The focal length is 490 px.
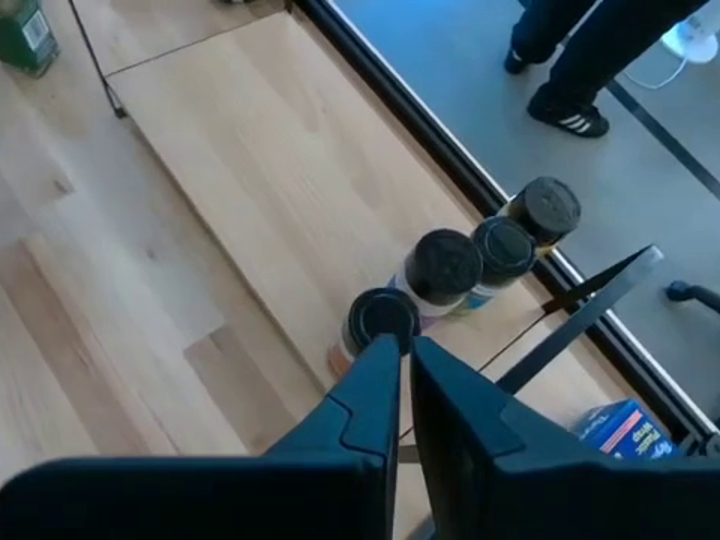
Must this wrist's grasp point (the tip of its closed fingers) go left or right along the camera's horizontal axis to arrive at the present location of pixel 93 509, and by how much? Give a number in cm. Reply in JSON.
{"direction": "left", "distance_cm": 3.0}

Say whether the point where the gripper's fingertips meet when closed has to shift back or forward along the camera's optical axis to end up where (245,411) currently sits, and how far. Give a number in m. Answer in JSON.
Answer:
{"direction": "forward", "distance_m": 0.282}

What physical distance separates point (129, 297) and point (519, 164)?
1.415 metres

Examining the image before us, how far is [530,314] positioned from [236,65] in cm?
36.4

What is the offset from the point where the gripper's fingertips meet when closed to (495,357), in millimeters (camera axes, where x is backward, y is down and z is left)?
(-308, 57, -106)

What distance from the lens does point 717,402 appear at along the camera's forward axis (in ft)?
4.499

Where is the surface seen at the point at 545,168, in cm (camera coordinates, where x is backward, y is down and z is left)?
(-158.7, -33.2, -60.7)

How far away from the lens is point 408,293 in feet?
1.041

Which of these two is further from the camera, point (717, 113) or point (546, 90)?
point (717, 113)

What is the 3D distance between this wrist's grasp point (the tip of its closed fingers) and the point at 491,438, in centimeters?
4.8

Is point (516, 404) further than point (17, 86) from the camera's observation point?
No

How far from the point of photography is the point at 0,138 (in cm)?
44.1

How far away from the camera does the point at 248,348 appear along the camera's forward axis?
16.17 inches

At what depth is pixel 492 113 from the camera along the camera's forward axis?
164.3 centimetres

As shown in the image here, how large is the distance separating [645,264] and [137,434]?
1.242 ft

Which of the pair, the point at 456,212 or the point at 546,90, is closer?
the point at 456,212

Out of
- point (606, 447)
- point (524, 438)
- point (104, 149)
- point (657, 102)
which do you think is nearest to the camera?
point (524, 438)

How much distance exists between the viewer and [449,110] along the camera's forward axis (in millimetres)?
1612

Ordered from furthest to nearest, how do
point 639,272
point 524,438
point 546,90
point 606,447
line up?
1. point 546,90
2. point 606,447
3. point 639,272
4. point 524,438

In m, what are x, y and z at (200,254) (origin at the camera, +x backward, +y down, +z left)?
(-0.434, -0.014, 0.143)

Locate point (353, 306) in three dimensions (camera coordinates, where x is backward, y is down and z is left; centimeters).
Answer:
(-28.6, 2.2, 0.4)

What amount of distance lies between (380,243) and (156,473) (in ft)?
1.293

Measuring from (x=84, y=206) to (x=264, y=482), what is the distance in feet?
1.537

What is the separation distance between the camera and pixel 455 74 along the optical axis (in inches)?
66.26

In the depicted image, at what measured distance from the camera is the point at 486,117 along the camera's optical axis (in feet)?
5.341

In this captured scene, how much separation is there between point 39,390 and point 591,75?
1.632 meters

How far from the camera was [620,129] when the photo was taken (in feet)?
5.676
